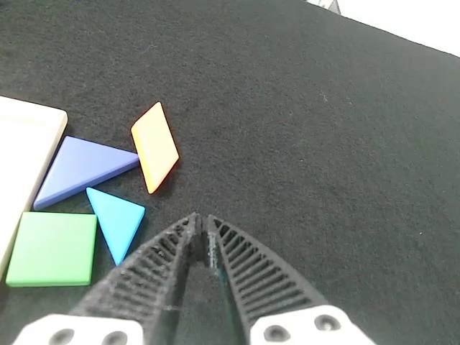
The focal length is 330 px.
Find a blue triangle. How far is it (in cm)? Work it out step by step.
Location: (115, 218)
Edge pixels: (100, 227), (145, 209)
Apparent span = √((145 - 100)² + (227 - 209)²) = 48 px
Actual span ≈ 2.5 cm
Distance = focal length · actual span / apparent span = 330 · 2.5 / 48 = 17.2 cm
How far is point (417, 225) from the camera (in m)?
0.247
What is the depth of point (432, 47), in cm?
39.8
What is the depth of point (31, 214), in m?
0.166
